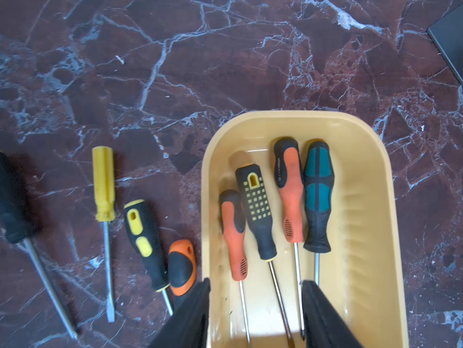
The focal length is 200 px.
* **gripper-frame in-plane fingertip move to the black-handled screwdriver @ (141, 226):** Left by 0.105 m; down by 0.034 m
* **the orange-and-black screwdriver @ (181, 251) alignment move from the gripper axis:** Left by 0.069 m; down by 0.056 m
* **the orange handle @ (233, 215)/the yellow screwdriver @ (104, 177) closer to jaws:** The orange handle
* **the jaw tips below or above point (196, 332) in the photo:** Above
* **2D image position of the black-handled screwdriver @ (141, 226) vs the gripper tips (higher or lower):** Higher
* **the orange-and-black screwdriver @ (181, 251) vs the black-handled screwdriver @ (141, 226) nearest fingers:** The orange-and-black screwdriver
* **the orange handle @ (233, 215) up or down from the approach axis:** Down
